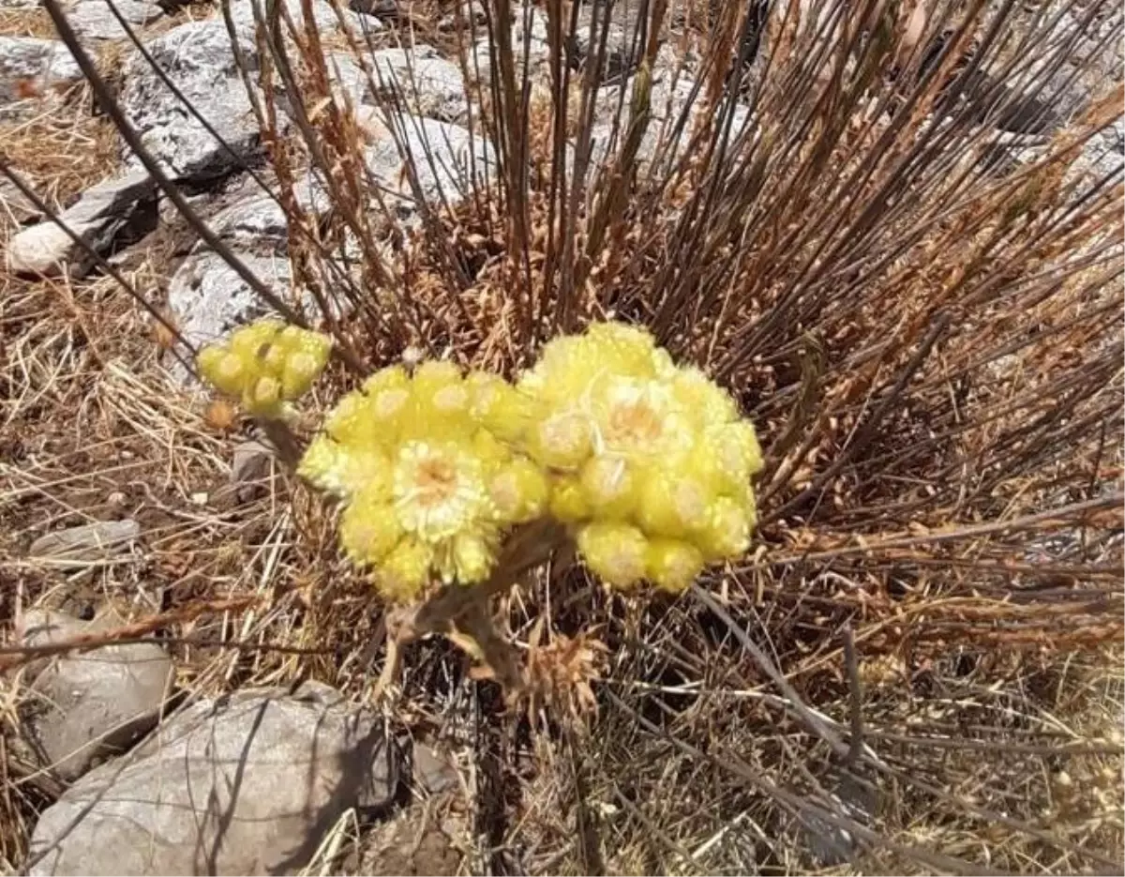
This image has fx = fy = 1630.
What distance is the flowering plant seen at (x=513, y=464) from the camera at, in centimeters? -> about 21.7 centimeters
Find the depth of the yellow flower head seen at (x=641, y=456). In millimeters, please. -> about 214 millimeters
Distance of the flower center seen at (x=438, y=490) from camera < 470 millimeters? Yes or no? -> yes
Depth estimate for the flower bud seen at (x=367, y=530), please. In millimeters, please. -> about 218 millimeters
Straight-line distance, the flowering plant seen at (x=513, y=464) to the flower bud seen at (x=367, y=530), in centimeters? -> about 2.2 centimeters
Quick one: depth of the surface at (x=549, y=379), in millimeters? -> about 226 millimeters
